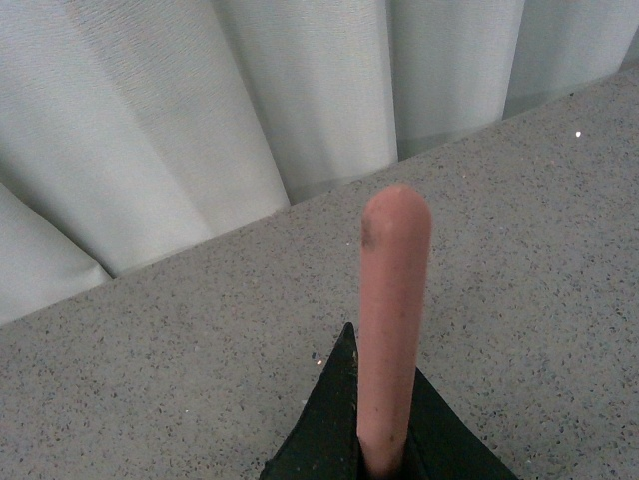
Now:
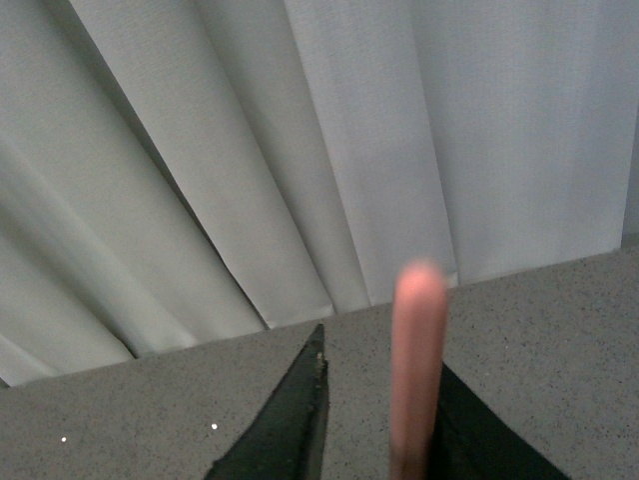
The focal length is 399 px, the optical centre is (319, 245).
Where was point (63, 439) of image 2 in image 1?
out of view
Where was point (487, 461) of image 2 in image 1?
on the gripper
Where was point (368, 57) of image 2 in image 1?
out of view
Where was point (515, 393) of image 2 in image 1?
[118, 430]
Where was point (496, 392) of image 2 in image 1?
[98, 433]
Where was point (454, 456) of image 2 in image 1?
on the gripper
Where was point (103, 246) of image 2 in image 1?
out of view
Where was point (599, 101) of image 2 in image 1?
[124, 29]
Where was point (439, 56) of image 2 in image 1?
out of view
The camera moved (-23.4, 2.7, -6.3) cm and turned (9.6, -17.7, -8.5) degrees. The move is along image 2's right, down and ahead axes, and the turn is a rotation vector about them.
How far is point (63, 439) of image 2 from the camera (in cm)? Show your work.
In image 1: out of view, so can't triangulate
Estimated depth ≈ 44.9 cm
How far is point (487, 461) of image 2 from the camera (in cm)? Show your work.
In image 1: it moves with the camera, so can't triangulate
Estimated depth ≈ 5.9 cm
